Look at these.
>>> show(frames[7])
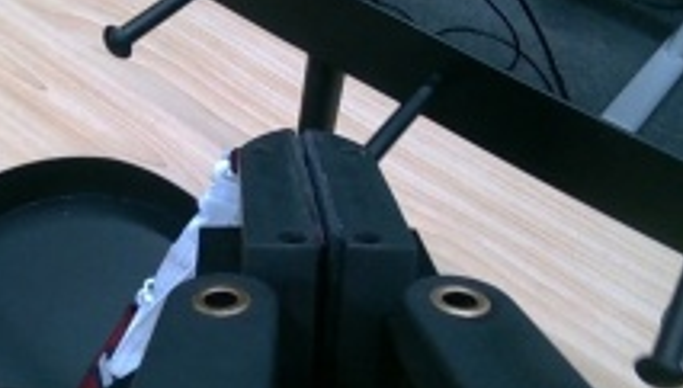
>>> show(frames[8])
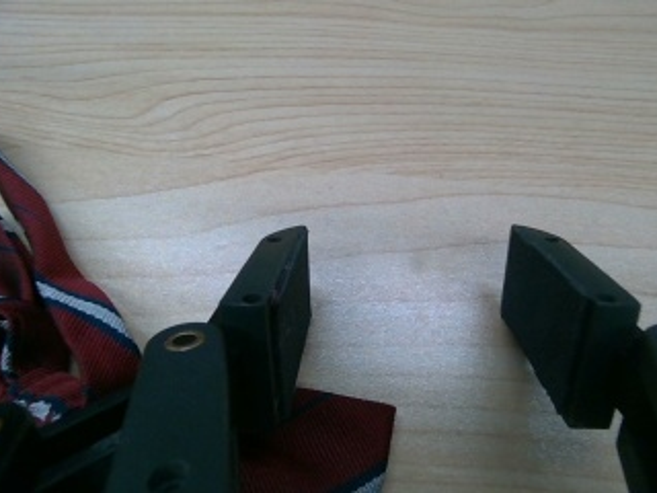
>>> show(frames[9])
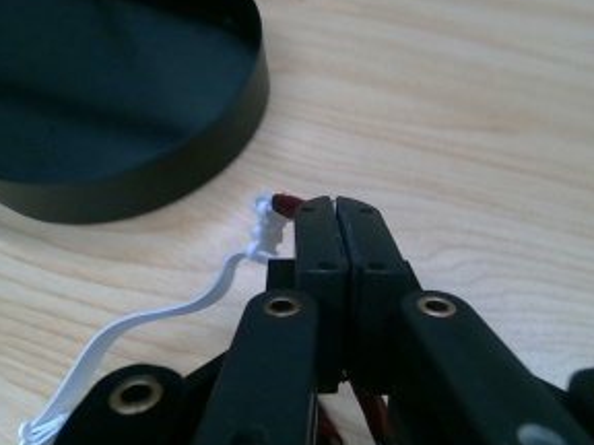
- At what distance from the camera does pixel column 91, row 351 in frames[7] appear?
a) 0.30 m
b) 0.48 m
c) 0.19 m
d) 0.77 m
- a
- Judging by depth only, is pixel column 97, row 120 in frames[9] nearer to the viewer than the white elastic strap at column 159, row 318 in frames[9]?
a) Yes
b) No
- b
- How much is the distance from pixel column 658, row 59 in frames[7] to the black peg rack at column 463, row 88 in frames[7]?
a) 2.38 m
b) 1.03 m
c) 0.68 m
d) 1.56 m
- d
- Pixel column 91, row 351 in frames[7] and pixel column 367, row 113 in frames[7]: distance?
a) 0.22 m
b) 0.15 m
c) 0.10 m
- a
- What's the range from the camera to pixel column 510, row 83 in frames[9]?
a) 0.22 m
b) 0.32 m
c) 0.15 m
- a
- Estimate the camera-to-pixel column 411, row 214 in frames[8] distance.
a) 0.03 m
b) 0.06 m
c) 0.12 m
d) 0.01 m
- c
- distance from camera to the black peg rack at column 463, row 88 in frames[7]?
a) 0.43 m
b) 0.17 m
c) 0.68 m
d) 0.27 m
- b
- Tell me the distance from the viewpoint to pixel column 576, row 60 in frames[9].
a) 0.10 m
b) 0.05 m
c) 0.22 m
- c
